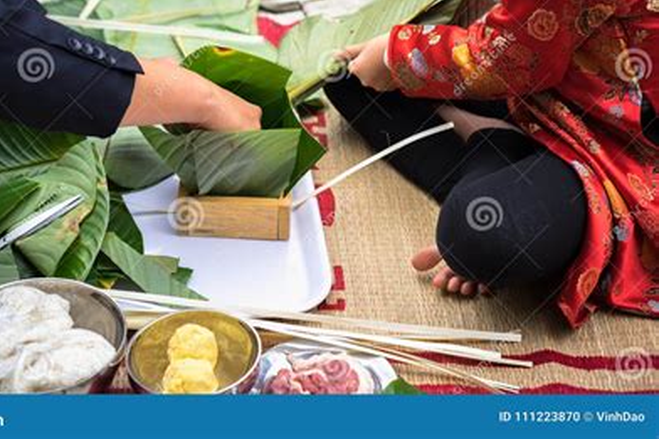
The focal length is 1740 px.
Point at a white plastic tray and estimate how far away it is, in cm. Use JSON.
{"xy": [244, 256], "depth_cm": 206.8}
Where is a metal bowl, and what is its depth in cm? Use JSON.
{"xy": [83, 318], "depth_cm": 180.6}
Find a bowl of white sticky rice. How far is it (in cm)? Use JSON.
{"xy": [36, 340], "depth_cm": 174.2}
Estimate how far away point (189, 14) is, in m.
2.498
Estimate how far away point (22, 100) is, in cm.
196.3
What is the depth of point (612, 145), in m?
2.001
